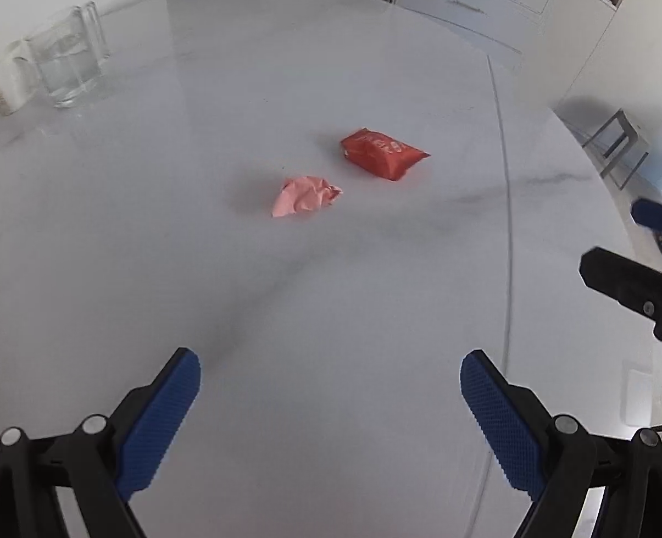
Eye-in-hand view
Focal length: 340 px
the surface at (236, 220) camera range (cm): 26
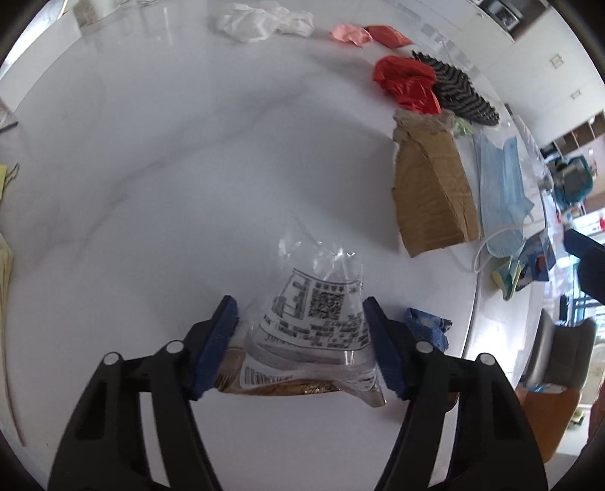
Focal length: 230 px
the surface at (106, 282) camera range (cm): 11
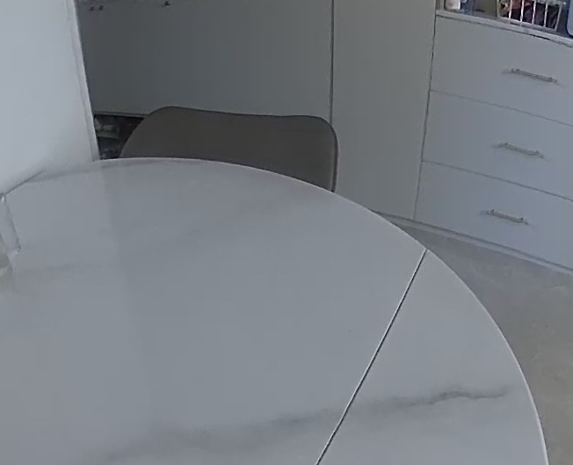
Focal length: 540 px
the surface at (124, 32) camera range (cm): 247
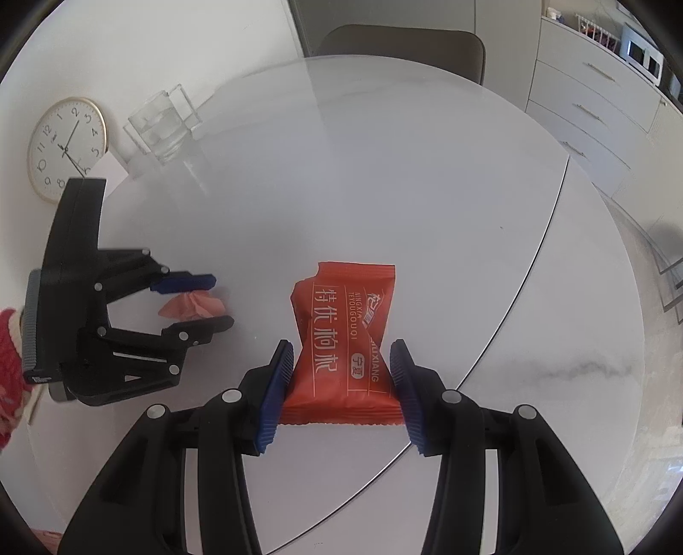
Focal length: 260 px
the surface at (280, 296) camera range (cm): 21
